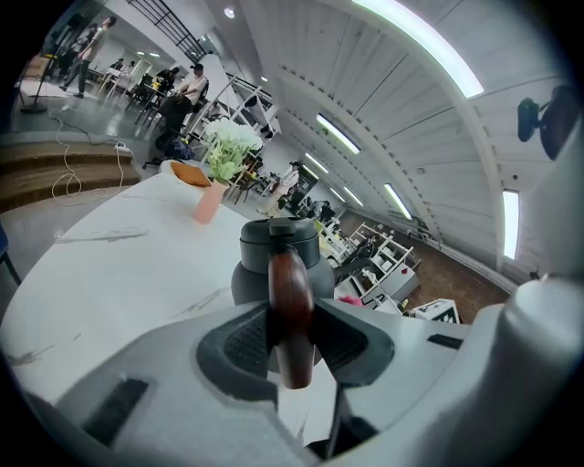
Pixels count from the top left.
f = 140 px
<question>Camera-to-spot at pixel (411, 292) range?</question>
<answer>Approx. 2.73 m.</answer>
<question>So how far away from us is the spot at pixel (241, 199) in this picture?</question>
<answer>Approx. 3.17 m.</answer>
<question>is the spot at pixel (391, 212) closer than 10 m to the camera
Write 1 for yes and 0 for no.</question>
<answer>1</answer>
